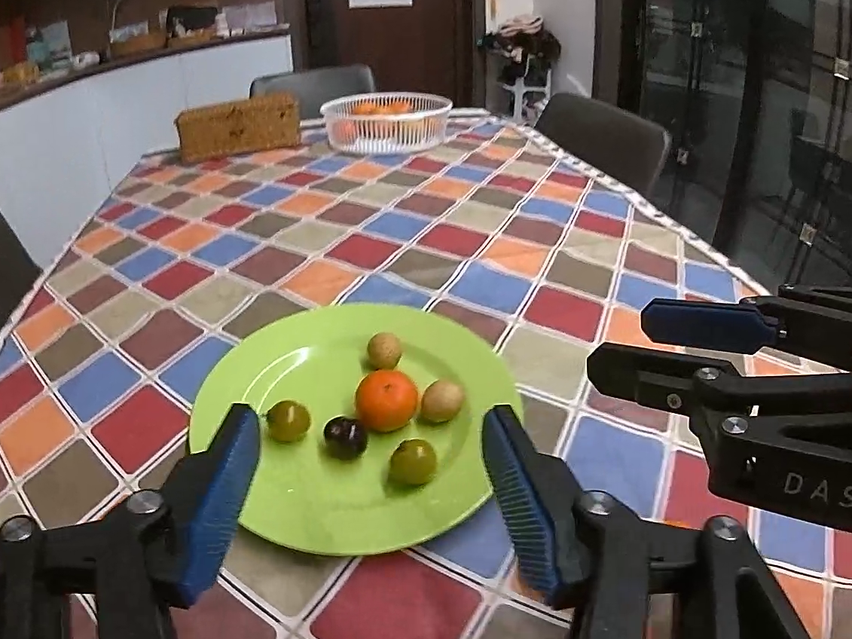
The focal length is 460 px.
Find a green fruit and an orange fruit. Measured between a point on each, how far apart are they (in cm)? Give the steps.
Green fruit: pixel (411, 465), depth ≈ 24.8 cm
Orange fruit: pixel (386, 396), depth ≈ 28.3 cm
Offset in the image plane ≈ 3.5 cm
Depth offset = 28.3 - 24.8 = 3.5 cm
Straight-line distance = √(offset in the image plane² + depth offset²) = √(3.5² + 3.5²) = 4.9 cm
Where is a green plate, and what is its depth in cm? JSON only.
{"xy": [315, 502], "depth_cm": 24.7}
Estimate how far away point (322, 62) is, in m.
2.16
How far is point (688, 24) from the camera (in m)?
1.19
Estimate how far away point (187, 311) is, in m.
0.43
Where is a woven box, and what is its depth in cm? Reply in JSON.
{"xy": [264, 121], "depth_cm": 87.1}
